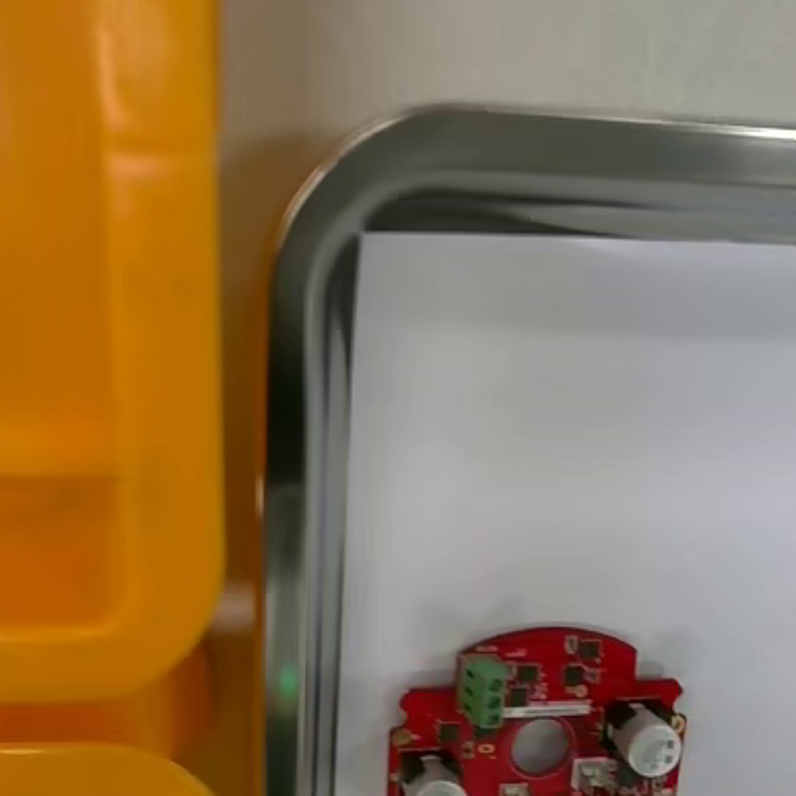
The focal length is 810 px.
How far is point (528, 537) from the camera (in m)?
0.220
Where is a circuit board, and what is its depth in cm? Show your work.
Position in the image: (535, 759)
Endpoints: (390, 765), (679, 765)
Apparent span = 679 - 390 = 289 px
Real span ≈ 8.1 cm
Depth = focal length * real span / apparent span = 810 * 8.1 / 289 = 22.7 cm
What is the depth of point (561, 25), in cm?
17.6
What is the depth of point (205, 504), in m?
0.136
